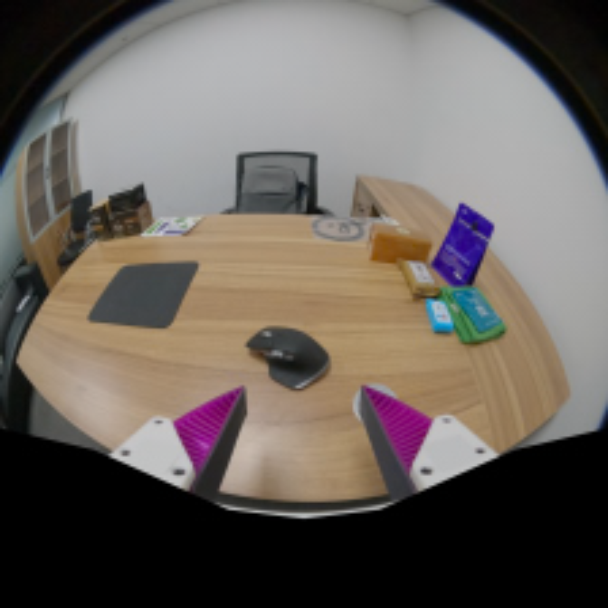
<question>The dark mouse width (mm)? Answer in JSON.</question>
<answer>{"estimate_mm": 106}</answer>
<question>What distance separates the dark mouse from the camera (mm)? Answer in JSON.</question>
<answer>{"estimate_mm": 306}</answer>
